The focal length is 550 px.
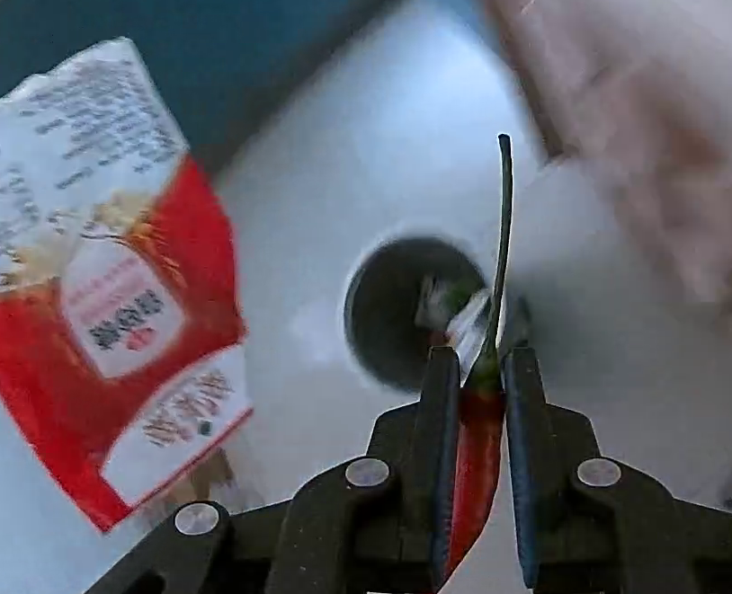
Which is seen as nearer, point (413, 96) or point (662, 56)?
point (662, 56)

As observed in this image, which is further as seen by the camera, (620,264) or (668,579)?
(620,264)

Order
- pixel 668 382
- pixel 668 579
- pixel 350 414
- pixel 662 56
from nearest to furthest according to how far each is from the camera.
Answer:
1. pixel 668 579
2. pixel 662 56
3. pixel 668 382
4. pixel 350 414

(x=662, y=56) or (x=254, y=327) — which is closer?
(x=662, y=56)

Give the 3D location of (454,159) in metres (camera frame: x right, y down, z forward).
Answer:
(0.161, -0.254, 1.009)

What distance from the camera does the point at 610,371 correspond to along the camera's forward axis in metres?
0.824

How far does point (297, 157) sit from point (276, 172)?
0.206 ft

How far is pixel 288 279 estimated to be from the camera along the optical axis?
118.1 centimetres

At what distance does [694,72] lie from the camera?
0.146 m

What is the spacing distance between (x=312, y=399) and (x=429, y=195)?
0.464m

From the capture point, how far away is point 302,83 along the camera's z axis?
1230mm

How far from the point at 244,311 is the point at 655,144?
42.63 inches

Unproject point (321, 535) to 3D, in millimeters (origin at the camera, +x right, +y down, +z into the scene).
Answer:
(-7, 30, 67)

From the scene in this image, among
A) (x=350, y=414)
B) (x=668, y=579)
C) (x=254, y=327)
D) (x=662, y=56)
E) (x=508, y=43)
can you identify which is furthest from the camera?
(x=254, y=327)

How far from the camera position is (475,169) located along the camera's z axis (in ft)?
3.228

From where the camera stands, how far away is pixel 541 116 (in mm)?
438

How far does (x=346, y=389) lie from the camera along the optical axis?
1.079m

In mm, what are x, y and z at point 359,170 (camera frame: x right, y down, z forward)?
(-17, -253, 1116)

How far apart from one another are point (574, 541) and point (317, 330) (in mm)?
1064

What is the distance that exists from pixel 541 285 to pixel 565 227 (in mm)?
104

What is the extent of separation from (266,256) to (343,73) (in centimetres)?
43.5

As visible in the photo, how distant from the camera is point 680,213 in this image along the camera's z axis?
0.286 metres

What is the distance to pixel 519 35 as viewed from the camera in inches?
12.73
